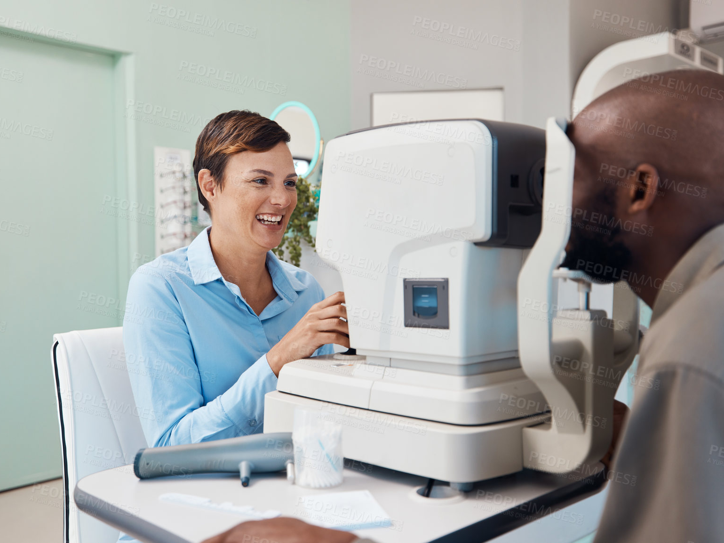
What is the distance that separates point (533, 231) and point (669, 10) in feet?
9.13

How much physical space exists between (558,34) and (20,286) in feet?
8.49

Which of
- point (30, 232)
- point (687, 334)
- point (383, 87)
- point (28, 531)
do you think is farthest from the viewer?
point (383, 87)

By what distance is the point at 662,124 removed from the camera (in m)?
0.64

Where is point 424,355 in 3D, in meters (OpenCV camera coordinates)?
(0.09, 0.12, 0.91)

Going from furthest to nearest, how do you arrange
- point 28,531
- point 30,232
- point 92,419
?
1. point 30,232
2. point 28,531
3. point 92,419

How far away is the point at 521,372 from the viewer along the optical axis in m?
0.95

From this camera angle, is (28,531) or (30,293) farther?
(30,293)

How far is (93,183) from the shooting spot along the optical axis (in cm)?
303

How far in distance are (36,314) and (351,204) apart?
2369 millimetres

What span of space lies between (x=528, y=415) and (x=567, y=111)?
6.81ft

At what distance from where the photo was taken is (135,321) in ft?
4.14

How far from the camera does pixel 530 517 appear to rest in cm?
83

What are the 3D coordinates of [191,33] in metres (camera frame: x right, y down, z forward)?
(-0.88, -1.23, 3.25)

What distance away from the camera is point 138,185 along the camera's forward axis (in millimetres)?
3066

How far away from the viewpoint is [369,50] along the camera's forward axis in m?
3.55

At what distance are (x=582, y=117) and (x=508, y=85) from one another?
2509 millimetres

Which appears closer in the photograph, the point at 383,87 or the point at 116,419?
the point at 116,419

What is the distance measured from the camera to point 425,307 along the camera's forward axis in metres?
0.91

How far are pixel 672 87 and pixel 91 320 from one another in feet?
9.46

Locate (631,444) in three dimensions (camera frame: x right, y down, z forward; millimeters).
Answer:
(227, 146, 530)

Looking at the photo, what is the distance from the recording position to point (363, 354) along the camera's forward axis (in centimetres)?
103
